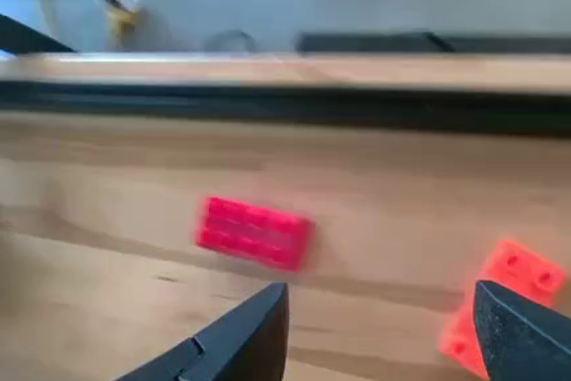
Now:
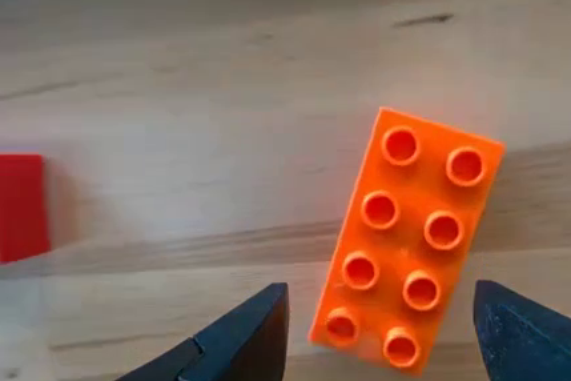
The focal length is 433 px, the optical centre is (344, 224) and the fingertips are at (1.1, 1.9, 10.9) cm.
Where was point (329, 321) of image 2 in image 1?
[455, 340]
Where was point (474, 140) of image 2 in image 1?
[551, 267]
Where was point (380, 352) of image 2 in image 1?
[478, 366]
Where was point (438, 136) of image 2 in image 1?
[532, 260]
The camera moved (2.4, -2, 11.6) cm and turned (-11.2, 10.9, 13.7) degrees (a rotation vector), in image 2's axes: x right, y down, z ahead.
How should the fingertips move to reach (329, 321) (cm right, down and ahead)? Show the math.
In image 1: (455, 340)
Lens distortion: small
Without the rotation = (455, 340) rotated by (11.2, -10.9, -13.7) degrees = (382, 233)
Parallax in y = 233 - 321 = -88 px
Pixels from centre = 233 - 224 = 9 px
Depth = (focal length * move down - pixels from centre * move ahead) / parallax = (433 * (-2) - 9 * 11.6) / (-88) = (-866 - 104.4) / (-88) = -970.4 / (-88) = 11.0 cm
Right of the camera = (x - centre x) * depth / focal length = (329 - 344) * 11.0 / 433 = -0.4 cm
Down from the camera = (y - centre y) * depth / focal length = (321 - 224) * 11.0 / 433 = 2.5 cm
Offset = (right, down, depth) - fingertips = (-0.4, 2.5, 11.0) - (1.1, 1.9, 10.9) = (-1.5, 0.6, 0.1) cm
Between the fingers? yes
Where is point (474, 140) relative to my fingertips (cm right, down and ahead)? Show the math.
In image 1: (551, 267)
Lens distortion: small, but the parallax is too slight for a reliable depth
Estimated depth: about 10.5 cm
Right of the camera = (x - centre x) * depth / focal length = (474 - 344) * 10.5 / 433 = 3.2 cm
Down from the camera = (y - centre y) * depth / focal length = (140 - 224) * 10.5 / 433 = -2.0 cm
Offset = (right, down, depth) - fingertips = (3.2, -2.0, 10.5) - (1.1, 1.9, 10.9) = (2.1, -3.9, -0.4) cm
Between the fingers? no
